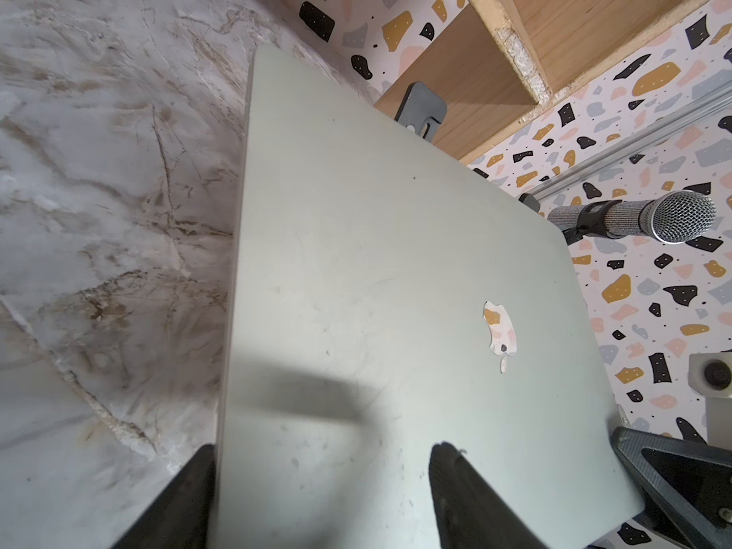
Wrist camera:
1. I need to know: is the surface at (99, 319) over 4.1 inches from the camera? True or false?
true
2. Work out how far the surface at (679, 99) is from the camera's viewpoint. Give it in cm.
68.1 centimetres
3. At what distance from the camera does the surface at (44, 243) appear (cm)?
16.5 centimetres
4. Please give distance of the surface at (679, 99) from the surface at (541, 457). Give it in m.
0.827 metres
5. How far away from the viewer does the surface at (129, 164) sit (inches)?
8.4 inches
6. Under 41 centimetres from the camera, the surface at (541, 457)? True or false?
true
